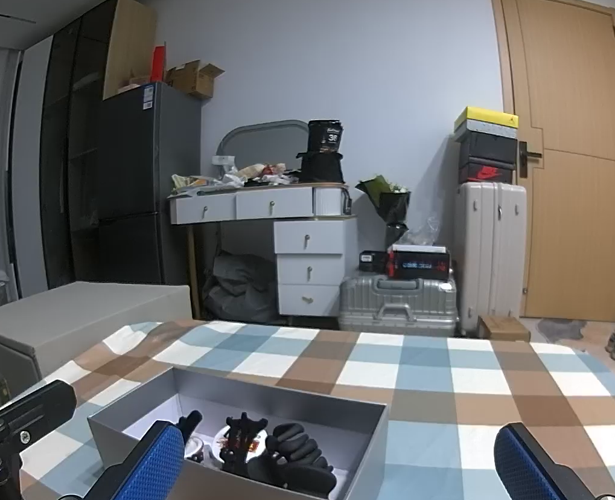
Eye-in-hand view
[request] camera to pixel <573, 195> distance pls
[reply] Roughly 1.76 m.
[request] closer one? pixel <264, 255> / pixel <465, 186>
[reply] Pixel <465, 186> is closer to the camera.
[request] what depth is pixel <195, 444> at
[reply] It's about 0.26 m away.
